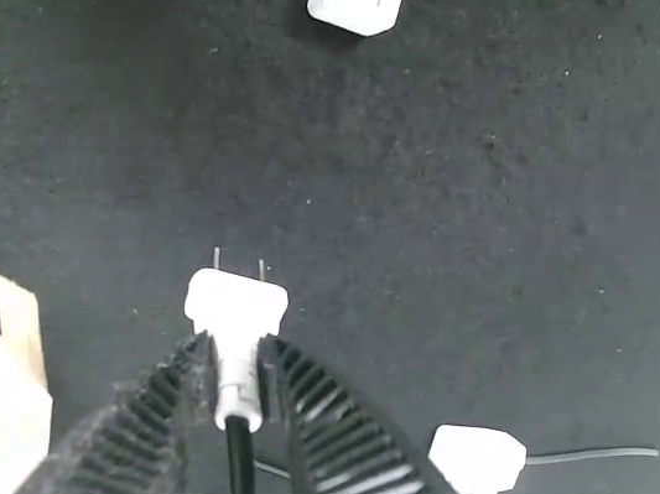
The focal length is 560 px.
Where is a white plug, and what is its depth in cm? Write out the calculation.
Pixel: (365, 11)
Endpoints: (308, 11), (398, 11)
Apparent size = 398 - 308 = 90 px
True size ≈ 3.5 cm
Distance = focal length × true size / apparent size = 560 × 3.5 / 90 = 21.8 cm
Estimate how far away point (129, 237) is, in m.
0.218
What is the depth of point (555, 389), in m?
0.323
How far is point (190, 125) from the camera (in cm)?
21.4
